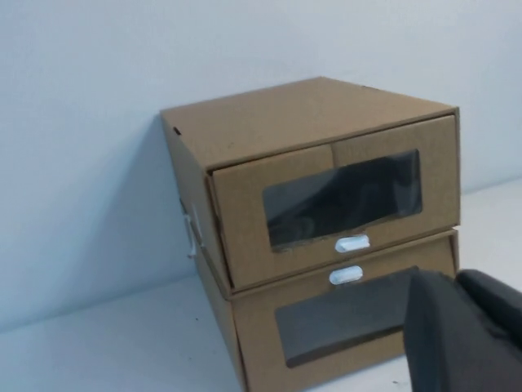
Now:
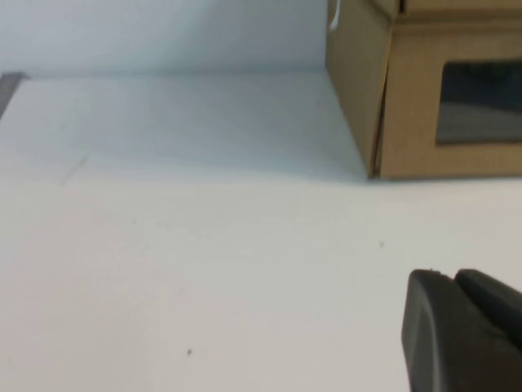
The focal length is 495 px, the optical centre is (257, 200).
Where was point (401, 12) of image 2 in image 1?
[232, 288]
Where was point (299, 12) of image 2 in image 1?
[164, 237]
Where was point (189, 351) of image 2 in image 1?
out of view
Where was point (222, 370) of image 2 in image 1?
out of view
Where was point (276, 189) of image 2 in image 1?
out of view
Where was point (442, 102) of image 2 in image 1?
[282, 336]
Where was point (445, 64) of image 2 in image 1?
[275, 311]
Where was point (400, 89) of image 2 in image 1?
[248, 335]
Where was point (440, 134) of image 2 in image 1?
[287, 358]
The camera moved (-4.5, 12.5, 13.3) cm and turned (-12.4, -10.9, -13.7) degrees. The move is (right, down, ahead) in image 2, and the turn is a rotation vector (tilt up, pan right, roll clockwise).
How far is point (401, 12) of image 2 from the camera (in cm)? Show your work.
In image 1: (232, 288)
Lens distortion: small
With the camera's turn undone = (232, 288) rotated by (12.4, 10.9, 13.7) degrees = (319, 184)
Disparity in y = 184 − 12 = 172 px
Pixels from centre = 184 − 200 = -16 px
Depth = (focal length × move down − pixels from centre × move ahead) / disparity = (495 × 12.5 − (-16) × 13.3) / 172 = (6187.5 − (-212.8)) / 172 = 6400.3 / 172 = 37.2 cm
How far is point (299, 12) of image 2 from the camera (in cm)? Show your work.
In image 1: (164, 237)
Lens distortion: small
With the camera's turn undone = (164, 237) rotated by (12.4, 10.9, 13.7) degrees = (265, 119)
Disparity in y = 119 − 12 = 107 px
Pixels from centre = 119 − 200 = -81 px
Depth = (focal length × move down − pixels from centre × move ahead) / disparity = (495 × 12.5 − (-81) × 13.3) / 107 = (6187.5 − (-1077.3)) / 107 = 7264.8 / 107 = 67.9 cm
